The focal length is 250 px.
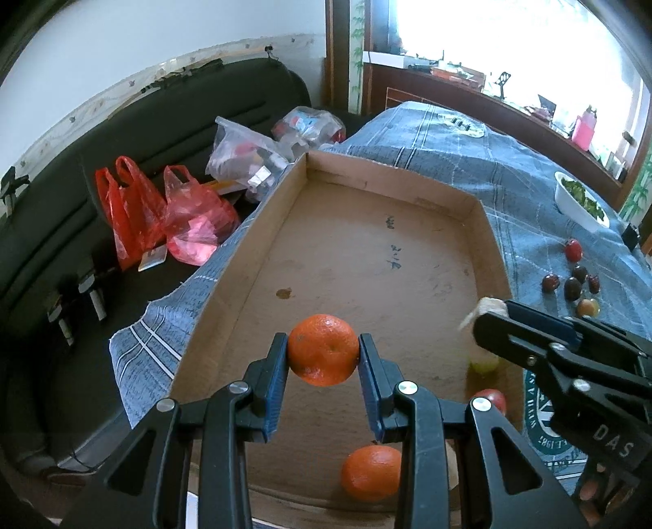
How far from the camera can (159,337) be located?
178 millimetres

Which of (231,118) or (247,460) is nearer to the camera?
(247,460)

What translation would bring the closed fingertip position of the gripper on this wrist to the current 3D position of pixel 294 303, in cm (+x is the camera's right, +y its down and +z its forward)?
(-2.0, -1.5, 5.0)

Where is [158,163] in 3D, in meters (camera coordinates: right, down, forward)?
(-0.585, -0.398, 0.690)

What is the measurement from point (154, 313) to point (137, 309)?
509 millimetres

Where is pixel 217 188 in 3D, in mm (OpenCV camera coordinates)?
(-341, -281, 730)

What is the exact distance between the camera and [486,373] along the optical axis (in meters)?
0.149

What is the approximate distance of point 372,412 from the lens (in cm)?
7.6

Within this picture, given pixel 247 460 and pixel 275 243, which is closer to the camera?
pixel 247 460

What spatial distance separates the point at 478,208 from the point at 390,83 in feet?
3.236

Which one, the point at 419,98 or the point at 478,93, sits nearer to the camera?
the point at 478,93

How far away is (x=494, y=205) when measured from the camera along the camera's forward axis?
0.286 metres

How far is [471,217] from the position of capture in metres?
0.246

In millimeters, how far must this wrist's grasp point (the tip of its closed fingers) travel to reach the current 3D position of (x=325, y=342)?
28

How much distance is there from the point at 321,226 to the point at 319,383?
0.516ft

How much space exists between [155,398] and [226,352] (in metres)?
0.073

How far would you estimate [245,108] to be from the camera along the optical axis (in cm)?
83.4

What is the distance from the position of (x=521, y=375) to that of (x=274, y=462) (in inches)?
6.65

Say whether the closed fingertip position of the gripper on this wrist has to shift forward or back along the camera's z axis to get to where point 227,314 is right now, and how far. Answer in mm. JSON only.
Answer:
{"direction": "forward", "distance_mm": 25}

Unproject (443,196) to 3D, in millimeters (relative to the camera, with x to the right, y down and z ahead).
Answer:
(135, -89, 249)

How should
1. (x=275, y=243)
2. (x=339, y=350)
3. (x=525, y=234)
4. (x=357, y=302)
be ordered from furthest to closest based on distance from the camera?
1. (x=525, y=234)
2. (x=275, y=243)
3. (x=357, y=302)
4. (x=339, y=350)

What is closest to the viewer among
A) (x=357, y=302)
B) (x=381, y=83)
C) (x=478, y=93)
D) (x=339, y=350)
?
(x=339, y=350)

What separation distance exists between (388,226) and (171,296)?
23.6 centimetres

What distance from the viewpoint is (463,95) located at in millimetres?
632

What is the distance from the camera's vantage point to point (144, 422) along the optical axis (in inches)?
2.14

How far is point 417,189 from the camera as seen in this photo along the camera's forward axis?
0.832 ft

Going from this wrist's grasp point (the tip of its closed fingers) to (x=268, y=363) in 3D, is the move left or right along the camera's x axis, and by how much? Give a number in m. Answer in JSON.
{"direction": "left", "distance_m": 0.022}
